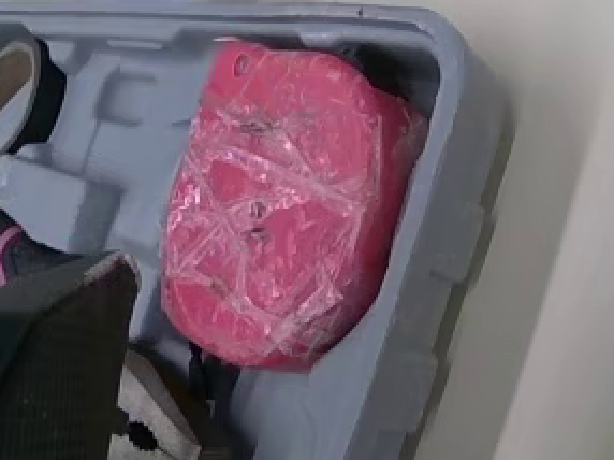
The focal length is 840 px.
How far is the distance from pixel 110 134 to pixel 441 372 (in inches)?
4.83

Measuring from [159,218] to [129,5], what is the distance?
53 mm

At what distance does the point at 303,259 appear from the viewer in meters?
0.137

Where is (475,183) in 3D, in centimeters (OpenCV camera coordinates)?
(2.7, -0.7, 13.1)

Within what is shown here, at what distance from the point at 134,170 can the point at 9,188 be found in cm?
4.3

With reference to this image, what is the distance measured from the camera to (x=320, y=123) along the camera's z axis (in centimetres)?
14.1

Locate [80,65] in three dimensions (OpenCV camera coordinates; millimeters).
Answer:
(-64, -46, 242)

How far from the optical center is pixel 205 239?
0.156 metres

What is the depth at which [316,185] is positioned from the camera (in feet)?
0.455

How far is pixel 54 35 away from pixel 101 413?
0.579 feet

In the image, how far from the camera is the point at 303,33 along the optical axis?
15.7cm

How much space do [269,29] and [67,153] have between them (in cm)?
9.4

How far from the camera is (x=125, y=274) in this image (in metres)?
0.100

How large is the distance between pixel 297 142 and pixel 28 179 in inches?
4.35

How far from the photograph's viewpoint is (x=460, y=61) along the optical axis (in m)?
0.127

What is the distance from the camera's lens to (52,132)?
9.66 inches

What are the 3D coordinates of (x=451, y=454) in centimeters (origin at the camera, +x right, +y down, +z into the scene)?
(2.3, 3.6, 13.4)

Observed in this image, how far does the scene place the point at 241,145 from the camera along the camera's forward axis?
155mm
